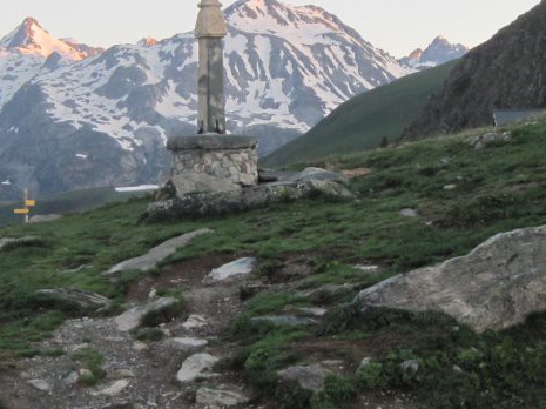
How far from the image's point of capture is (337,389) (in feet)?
54.2

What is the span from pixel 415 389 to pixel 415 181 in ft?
56.4

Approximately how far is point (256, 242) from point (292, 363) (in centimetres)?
1033

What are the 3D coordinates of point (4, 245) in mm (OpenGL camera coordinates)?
(-9476, -1402, -33580)

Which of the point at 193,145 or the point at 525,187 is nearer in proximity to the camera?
the point at 525,187

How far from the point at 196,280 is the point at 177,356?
219 inches

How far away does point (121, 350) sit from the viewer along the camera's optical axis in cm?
2118

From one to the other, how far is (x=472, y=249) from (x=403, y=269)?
1698 mm

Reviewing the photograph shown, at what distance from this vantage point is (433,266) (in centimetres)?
2065

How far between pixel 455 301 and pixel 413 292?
949 mm

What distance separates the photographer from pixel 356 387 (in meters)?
16.7

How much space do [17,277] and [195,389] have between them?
1202 centimetres

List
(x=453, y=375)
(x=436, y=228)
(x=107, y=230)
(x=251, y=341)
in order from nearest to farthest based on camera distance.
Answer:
(x=453, y=375)
(x=251, y=341)
(x=436, y=228)
(x=107, y=230)

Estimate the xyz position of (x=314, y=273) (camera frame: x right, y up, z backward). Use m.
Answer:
(1.04, -1.71, -23.91)

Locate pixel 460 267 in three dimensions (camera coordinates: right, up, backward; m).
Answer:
(4.02, -1.33, -20.25)

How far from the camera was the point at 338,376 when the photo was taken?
55.4ft

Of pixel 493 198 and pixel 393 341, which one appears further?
pixel 493 198

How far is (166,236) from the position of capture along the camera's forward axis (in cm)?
3121

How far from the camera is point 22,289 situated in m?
25.9

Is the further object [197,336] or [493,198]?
[493,198]

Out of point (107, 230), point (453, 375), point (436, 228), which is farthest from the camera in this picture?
point (107, 230)

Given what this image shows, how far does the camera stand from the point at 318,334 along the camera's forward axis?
1937 cm

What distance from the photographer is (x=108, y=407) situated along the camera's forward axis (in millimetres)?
17452
